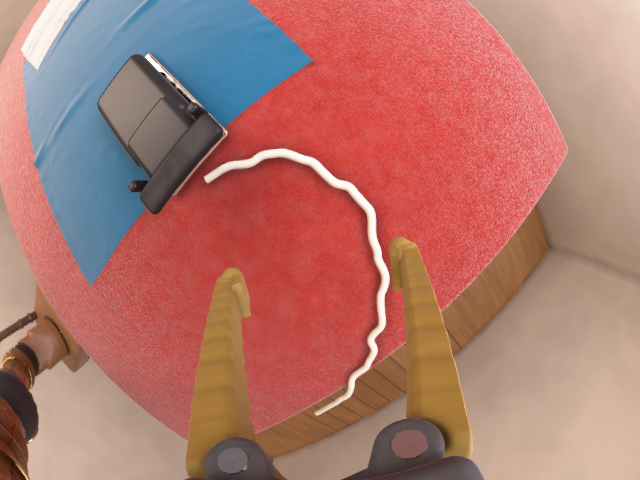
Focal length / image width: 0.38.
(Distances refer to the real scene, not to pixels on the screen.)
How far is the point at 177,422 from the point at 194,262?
25.98 inches

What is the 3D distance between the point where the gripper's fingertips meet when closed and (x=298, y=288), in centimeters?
25.4

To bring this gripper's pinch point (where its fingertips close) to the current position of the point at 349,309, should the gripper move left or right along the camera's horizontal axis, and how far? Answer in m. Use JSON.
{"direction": "right", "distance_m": 0.064}

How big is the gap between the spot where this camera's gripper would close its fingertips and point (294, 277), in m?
0.246

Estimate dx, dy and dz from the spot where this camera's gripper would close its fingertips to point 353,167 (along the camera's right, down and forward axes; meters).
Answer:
(0.064, -0.165, 0.197)

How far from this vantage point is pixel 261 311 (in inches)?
19.01

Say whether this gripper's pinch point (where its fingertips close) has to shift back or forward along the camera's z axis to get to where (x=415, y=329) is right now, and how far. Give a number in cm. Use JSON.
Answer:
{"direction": "back", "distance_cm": 13.7}

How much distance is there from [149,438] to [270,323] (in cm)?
182.1

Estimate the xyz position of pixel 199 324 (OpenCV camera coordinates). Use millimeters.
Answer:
(-279, 196, 488)

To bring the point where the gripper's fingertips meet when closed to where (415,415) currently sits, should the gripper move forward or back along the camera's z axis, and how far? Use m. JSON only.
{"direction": "back", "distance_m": 0.179}

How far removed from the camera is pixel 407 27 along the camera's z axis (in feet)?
1.186

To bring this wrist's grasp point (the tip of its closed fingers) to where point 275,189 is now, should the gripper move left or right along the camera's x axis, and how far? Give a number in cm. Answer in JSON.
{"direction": "left", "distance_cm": 7.9}

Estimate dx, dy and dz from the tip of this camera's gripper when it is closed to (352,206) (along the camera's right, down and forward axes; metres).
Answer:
(0.063, -0.094, 0.212)

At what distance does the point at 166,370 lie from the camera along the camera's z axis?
52.0 cm

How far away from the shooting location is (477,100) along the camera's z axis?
1.308 feet

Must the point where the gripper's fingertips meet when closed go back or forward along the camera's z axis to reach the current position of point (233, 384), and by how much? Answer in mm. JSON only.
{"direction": "back", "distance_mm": 149}

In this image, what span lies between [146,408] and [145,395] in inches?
3.77

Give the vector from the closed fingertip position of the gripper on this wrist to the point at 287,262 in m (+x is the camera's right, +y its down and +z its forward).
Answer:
(-0.060, 0.012, 0.230)

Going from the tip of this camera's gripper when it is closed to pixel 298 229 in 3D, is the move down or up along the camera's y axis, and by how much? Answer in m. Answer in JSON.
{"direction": "up", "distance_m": 0.051}

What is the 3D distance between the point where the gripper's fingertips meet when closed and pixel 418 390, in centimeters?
17.4
